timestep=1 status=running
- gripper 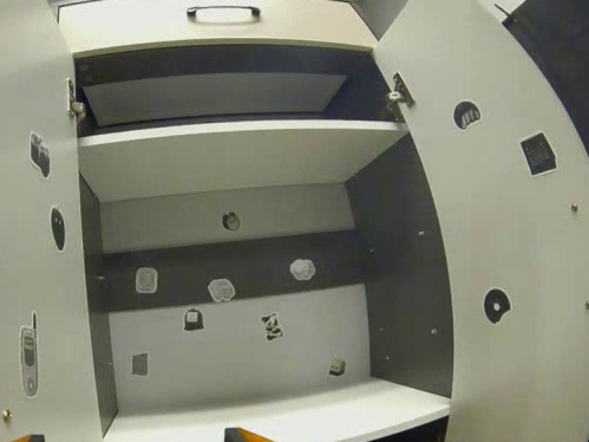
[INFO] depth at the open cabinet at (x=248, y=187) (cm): 66.1
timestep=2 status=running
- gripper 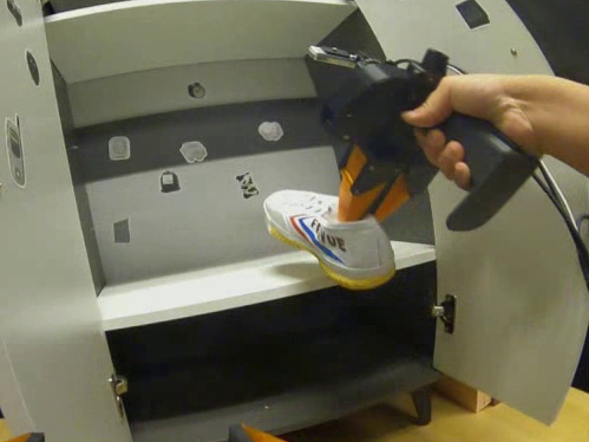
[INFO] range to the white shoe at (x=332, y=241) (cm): 42.7
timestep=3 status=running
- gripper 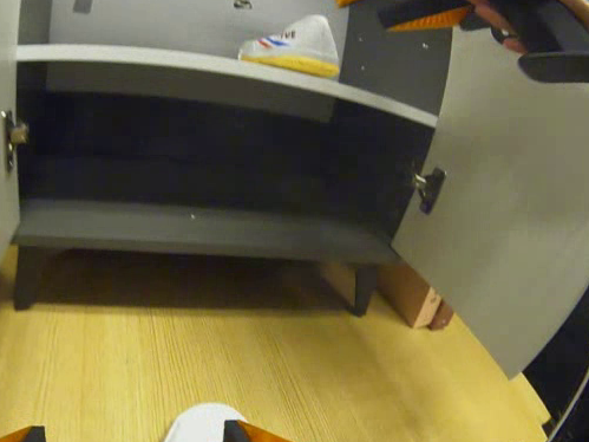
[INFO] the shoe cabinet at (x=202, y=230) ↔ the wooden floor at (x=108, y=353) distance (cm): 18.0
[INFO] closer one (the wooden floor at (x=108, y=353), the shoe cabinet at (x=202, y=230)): wooden floor
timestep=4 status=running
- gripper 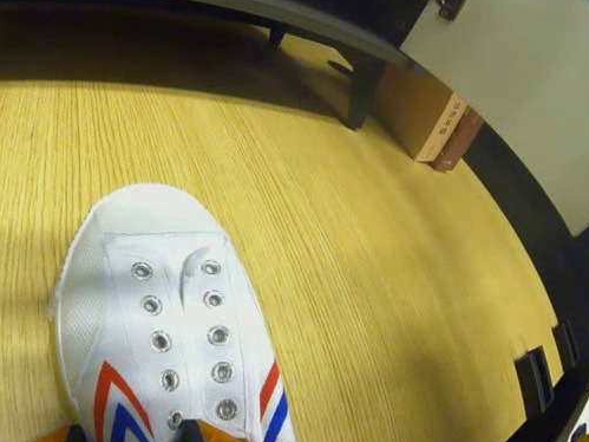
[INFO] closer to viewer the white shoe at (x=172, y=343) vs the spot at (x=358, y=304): white shoe at (x=172, y=343)
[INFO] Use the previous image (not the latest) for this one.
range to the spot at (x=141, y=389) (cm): 29.7
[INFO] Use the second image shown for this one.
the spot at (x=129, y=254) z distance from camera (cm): 59.3
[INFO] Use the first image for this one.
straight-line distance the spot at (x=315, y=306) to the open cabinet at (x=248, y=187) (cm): 26.5
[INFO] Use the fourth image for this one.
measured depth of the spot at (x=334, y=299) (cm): 23.8
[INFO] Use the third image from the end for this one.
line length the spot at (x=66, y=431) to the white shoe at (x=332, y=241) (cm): 33.7
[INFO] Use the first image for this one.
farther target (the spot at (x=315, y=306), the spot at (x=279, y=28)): spot at (x=315, y=306)
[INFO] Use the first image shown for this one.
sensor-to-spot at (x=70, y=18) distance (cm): 48.0
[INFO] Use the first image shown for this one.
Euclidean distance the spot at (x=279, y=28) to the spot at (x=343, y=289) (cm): 52.1
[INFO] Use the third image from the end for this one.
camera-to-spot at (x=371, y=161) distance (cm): 35.2
